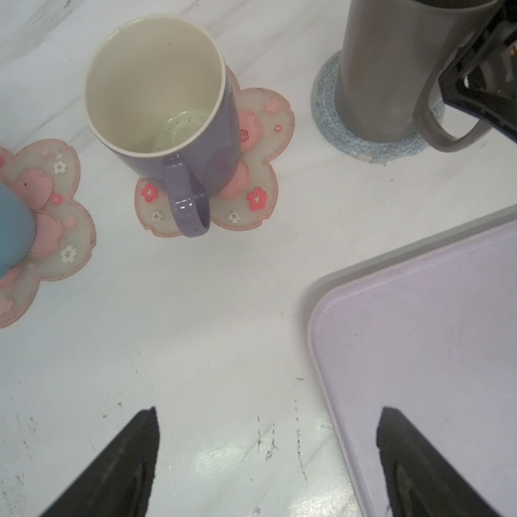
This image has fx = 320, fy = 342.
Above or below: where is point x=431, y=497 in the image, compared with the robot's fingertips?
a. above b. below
b
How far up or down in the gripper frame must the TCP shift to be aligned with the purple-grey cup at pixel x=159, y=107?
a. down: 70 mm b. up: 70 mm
b
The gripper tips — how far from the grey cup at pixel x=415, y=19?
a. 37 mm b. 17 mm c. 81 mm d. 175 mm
d
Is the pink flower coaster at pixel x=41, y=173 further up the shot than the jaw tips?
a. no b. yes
b
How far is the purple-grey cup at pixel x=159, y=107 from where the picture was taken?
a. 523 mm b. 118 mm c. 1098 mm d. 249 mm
d
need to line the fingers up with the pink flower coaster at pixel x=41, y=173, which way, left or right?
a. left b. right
a
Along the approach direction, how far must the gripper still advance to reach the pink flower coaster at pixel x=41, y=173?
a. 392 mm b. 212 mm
b
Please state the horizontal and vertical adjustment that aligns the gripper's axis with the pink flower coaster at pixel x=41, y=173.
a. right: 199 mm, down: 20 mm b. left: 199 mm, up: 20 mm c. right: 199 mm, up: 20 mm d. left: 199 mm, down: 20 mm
b
